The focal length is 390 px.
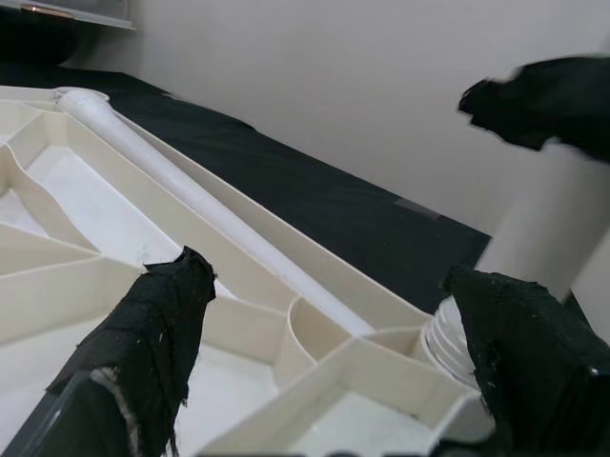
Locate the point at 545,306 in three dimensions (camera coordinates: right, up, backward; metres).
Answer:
(0.044, -0.015, -0.074)

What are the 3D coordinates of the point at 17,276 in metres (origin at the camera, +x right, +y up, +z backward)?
(-0.136, -0.022, -0.179)

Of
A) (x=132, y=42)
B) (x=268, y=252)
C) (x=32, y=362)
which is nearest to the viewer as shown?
(x=32, y=362)

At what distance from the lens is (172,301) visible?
0.077 metres

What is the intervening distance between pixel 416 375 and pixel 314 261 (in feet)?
0.321

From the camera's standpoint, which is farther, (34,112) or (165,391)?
(34,112)

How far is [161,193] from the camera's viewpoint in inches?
11.02

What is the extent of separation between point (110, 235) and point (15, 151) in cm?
11.0

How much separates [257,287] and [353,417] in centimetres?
9.3

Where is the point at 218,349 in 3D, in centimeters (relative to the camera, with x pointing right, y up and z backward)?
(-4.9, -6.4, -20.3)

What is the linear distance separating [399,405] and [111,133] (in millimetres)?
292

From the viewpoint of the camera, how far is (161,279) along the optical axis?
81 mm

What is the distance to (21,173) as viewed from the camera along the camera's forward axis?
271 millimetres

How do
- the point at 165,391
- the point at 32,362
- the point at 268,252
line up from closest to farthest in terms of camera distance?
the point at 165,391
the point at 32,362
the point at 268,252

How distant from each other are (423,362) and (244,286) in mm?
112

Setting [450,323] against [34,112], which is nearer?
[450,323]

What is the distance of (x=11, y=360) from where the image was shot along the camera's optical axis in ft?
0.535

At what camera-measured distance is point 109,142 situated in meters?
0.312

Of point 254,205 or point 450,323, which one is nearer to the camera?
point 450,323

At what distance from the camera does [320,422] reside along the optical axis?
0.170 meters

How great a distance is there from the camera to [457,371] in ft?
0.658

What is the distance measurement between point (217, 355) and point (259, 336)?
0.076 feet

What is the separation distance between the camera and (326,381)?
17.8 cm
